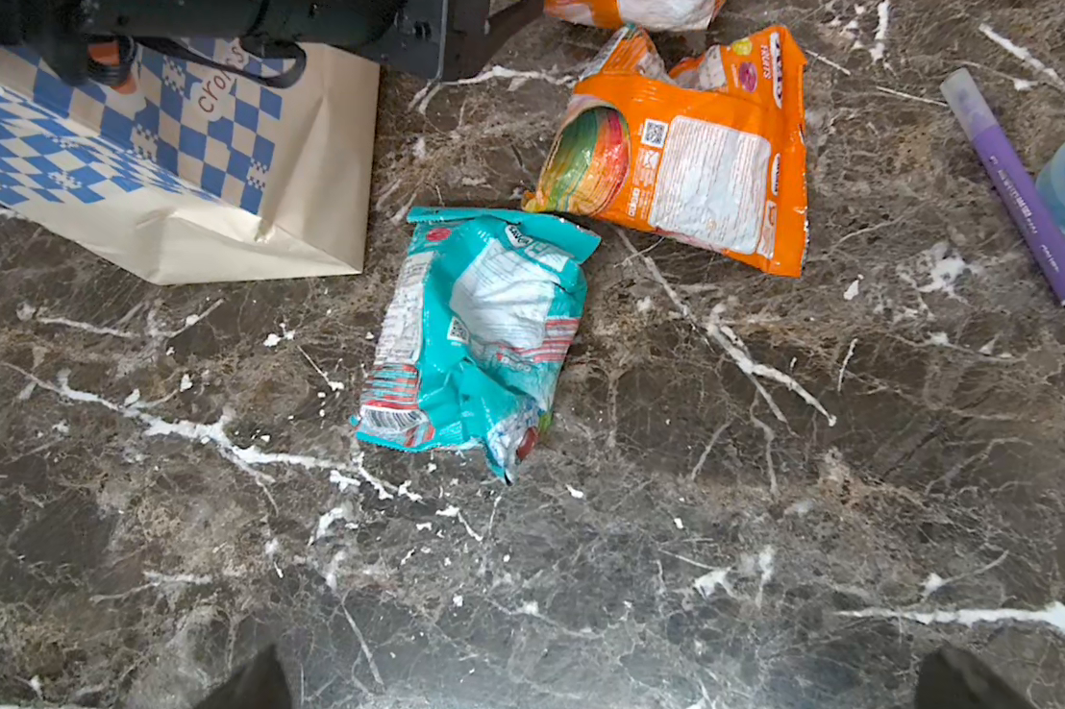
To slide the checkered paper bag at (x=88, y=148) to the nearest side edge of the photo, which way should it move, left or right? Left
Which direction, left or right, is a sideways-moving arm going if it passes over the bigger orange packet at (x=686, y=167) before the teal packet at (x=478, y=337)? Left
